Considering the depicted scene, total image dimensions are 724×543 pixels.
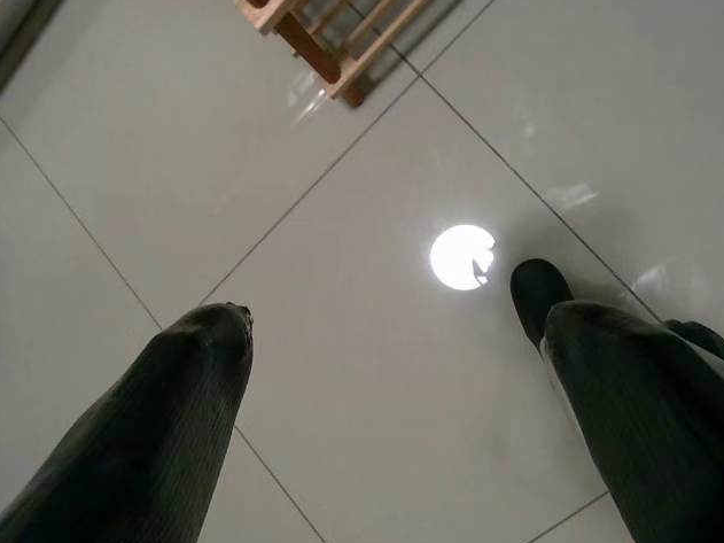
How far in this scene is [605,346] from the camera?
0.078 m

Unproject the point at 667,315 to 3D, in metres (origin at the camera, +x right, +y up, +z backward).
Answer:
(0.393, -0.056, -0.593)

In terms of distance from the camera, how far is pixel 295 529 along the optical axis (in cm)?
75.3

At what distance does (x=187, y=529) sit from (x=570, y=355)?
0.074 m

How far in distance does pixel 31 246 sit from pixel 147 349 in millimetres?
1076

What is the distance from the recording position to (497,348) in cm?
64.3

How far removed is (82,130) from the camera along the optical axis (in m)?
0.883

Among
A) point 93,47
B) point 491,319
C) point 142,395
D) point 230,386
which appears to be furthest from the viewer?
point 93,47

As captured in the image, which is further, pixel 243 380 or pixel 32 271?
pixel 32 271

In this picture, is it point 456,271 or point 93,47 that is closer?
point 456,271

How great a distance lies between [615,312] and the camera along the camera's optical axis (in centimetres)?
8.5

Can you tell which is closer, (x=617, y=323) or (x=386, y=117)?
(x=617, y=323)

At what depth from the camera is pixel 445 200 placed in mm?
666

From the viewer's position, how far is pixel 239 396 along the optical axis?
9.5 cm

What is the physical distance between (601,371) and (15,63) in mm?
1171

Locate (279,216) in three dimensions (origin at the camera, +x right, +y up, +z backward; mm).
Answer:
(-132, 88, -751)

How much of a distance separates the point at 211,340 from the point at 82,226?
95.9 cm

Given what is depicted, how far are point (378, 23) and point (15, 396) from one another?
1047mm

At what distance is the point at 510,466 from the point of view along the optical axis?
64.4cm

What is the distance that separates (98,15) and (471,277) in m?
0.819

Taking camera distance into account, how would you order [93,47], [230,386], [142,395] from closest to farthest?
1. [142,395]
2. [230,386]
3. [93,47]

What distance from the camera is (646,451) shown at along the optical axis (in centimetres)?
6.8

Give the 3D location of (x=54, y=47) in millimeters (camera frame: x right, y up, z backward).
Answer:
(-583, 425, -888)
